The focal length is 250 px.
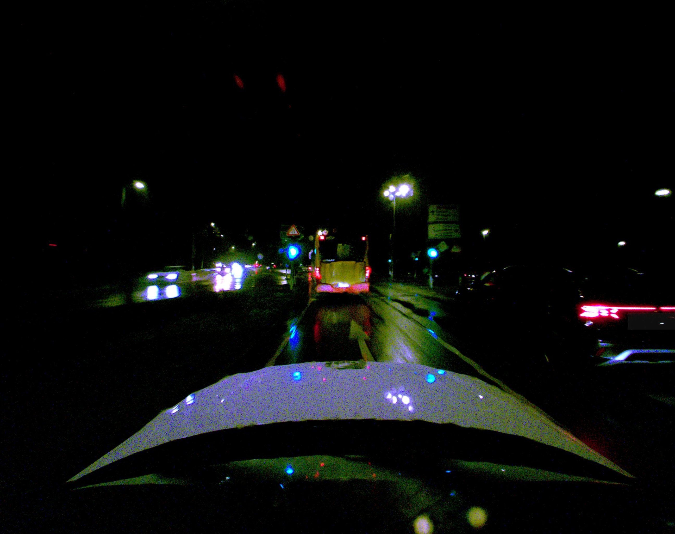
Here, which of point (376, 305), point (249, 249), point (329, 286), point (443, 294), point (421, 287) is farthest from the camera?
point (421, 287)

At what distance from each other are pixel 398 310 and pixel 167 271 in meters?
20.7

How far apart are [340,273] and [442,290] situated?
656 centimetres

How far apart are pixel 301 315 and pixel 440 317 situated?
4.22m

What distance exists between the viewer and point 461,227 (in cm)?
1711

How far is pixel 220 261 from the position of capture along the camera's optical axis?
6202 millimetres

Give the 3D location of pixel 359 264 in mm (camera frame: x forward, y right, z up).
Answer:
(11237, 775, 45)

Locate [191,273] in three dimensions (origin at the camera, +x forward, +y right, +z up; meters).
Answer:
(23.53, -14.05, -0.78)

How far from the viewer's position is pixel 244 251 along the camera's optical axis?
6.13m

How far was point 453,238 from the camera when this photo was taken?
17173mm

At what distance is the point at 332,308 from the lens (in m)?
11.1

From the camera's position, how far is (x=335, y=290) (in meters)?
11.1

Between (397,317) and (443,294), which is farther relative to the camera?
(443,294)

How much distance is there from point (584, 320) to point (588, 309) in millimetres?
170

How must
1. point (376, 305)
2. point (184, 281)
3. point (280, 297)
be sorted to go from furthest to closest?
point (184, 281)
point (280, 297)
point (376, 305)

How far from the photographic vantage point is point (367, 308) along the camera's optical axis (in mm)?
11278

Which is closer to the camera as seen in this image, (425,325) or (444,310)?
(425,325)

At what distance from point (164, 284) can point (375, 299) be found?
59.6ft

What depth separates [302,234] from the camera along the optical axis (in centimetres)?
1649

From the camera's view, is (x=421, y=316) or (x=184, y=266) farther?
(x=184, y=266)

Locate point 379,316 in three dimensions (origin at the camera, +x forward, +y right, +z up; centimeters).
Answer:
(776, 114, -154)

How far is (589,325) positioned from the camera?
3.12 metres

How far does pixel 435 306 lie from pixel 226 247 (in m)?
7.21
